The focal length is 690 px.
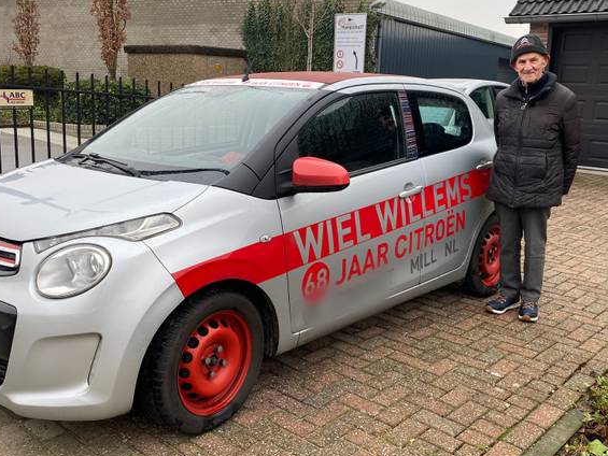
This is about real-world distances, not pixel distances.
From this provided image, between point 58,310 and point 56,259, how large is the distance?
0.21 m

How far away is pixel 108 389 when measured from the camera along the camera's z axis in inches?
109

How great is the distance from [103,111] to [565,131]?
1161 cm

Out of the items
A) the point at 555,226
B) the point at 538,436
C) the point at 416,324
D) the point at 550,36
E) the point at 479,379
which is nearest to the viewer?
the point at 538,436

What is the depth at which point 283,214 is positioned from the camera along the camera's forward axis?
3376mm

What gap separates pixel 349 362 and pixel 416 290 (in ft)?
2.39

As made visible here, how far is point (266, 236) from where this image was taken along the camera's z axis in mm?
3277

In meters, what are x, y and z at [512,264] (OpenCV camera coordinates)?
(1.50, 0.26, 4.90)

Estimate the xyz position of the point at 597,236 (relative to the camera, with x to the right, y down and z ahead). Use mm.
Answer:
(3241, 89, 7509)

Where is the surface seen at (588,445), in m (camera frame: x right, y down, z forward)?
(1.28, 0.98, 3.06)

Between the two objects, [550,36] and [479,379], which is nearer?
[479,379]

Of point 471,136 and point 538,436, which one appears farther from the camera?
point 471,136

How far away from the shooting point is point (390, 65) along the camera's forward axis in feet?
59.3

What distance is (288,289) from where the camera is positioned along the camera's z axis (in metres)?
3.43

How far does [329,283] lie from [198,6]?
21.9 metres

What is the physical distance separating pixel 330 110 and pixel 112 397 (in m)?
1.89

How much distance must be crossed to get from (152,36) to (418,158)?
22872 mm

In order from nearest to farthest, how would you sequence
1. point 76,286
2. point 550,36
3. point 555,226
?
point 76,286 → point 555,226 → point 550,36

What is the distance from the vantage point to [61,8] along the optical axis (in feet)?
90.9

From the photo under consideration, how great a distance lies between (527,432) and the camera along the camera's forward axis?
10.8ft

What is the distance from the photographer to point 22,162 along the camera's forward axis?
11125 millimetres

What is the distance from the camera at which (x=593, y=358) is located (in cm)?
418

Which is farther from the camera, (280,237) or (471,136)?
(471,136)
